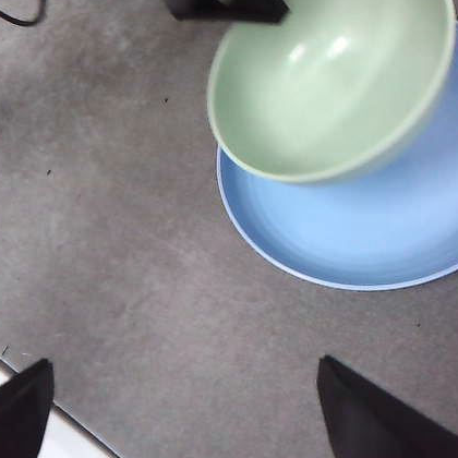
- Which horizontal direction in the frame should the gripper slide to line up with the green bowl at (x=318, y=94)?
(1) right (2) left
- 1
- If the robot picked up the green bowl at (x=318, y=94), which horizontal direction would it need to carry it to reach the blue plate at (x=400, y=225)?
(1) left (2) right
- 2
- Image-space vertical direction of the blue plate at (x=400, y=225) relative to the green bowl at (x=318, y=94): up or down?
(1) down (2) up
- 1
